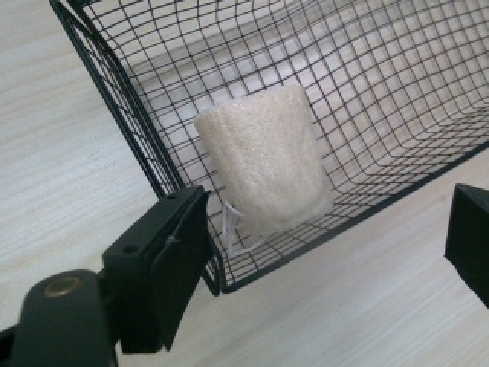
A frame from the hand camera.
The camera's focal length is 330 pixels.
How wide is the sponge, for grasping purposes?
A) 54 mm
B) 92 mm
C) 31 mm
A
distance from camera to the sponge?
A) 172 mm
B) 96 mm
A
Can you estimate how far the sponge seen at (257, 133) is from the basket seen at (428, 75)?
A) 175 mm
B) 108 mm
A
